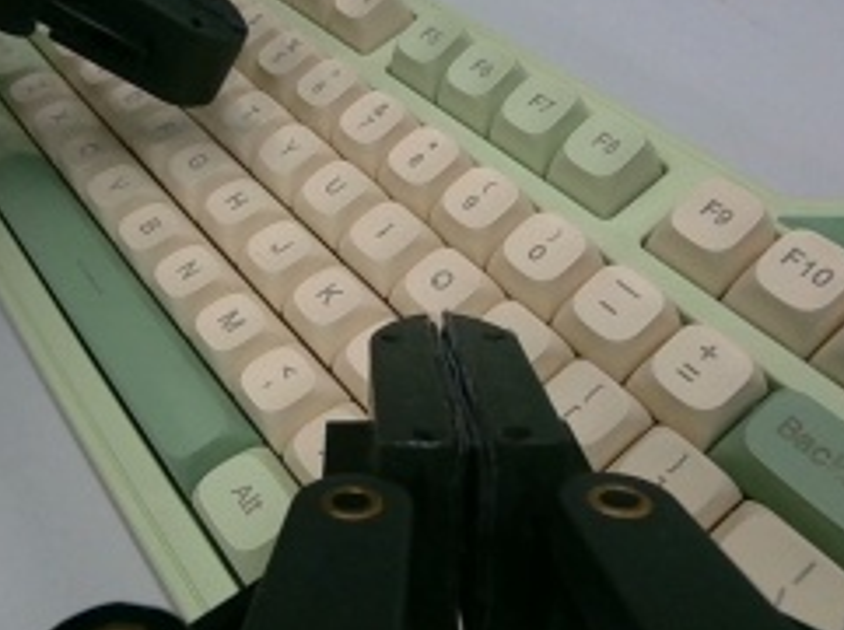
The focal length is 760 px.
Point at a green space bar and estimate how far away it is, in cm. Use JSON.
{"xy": [197, 428], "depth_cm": 14.7}
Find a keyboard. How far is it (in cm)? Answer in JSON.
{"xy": [796, 362], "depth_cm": 13.4}
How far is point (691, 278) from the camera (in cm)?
14.7
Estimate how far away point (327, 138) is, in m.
0.190
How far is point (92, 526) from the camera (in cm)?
16.9
